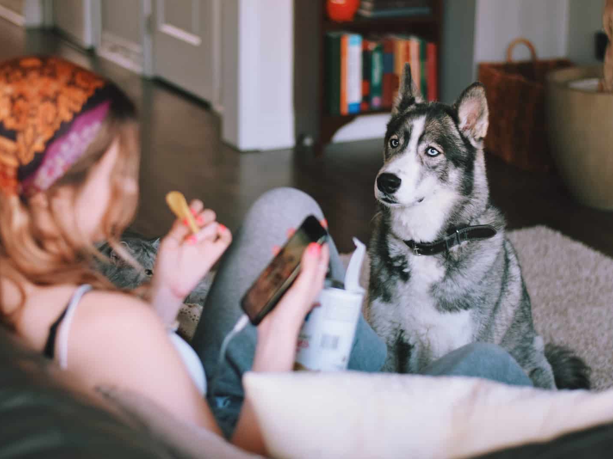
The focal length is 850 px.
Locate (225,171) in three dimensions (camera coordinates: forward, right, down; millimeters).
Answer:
(4051, -388, -277)

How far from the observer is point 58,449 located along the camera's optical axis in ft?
2.28

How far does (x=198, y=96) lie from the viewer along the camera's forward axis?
5199mm

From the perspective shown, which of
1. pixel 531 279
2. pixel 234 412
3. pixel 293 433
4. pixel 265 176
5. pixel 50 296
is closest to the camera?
pixel 293 433

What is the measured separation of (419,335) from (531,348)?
29cm

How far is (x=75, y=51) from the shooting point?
6.28m

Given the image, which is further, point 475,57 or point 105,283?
point 475,57

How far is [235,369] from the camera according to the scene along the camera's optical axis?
1.36 metres

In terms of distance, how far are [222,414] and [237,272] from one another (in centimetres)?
23

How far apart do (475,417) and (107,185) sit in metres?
0.54

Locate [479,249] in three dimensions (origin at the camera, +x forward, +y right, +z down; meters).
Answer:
(1.96, 0.40, 0.05)

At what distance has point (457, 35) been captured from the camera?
4570 mm

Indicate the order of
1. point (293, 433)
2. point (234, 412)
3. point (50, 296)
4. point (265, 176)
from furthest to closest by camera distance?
point (265, 176), point (234, 412), point (50, 296), point (293, 433)

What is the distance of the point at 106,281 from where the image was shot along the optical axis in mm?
1120

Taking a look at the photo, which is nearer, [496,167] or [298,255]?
[298,255]

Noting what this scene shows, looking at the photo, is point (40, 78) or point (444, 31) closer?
point (40, 78)

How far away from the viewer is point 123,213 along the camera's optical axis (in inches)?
44.7

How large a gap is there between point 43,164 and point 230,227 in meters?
2.38

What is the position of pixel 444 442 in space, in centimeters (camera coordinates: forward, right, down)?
(87, 14, 22)

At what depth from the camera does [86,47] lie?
20.9ft

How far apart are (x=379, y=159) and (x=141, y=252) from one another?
2454mm

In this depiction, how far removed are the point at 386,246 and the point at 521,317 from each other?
0.36 metres

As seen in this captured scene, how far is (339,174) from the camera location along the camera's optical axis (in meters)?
4.07
